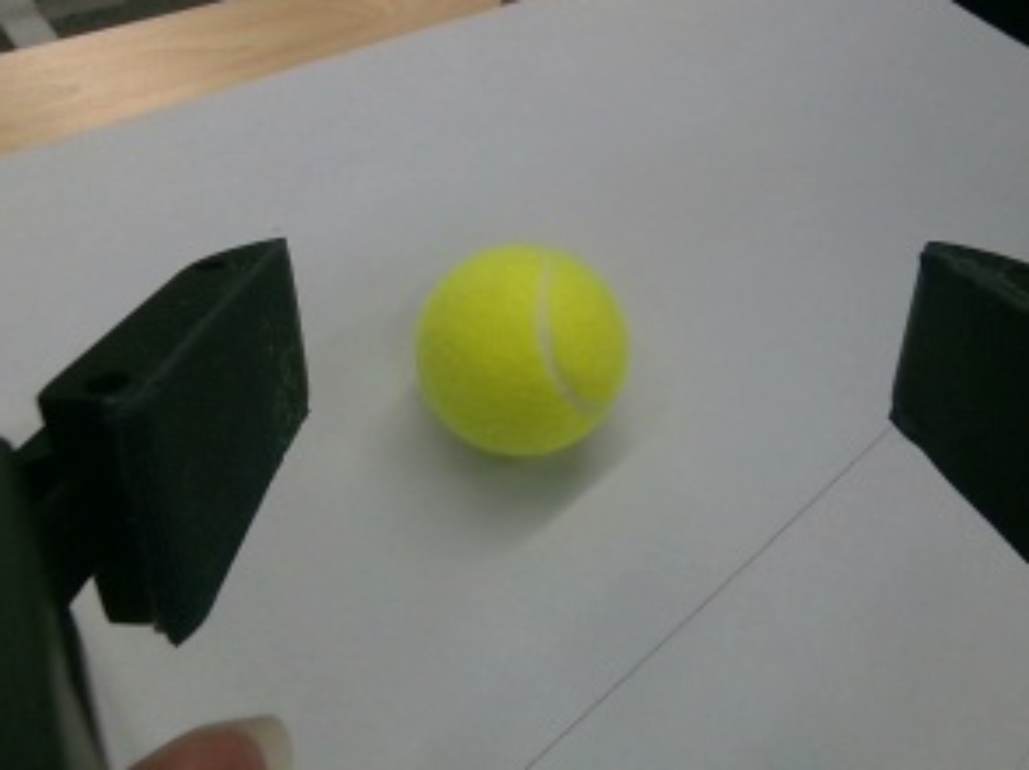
Does the ball surpass 6in in width?
No.
What's the depth to the ball in inches?
8.3in.
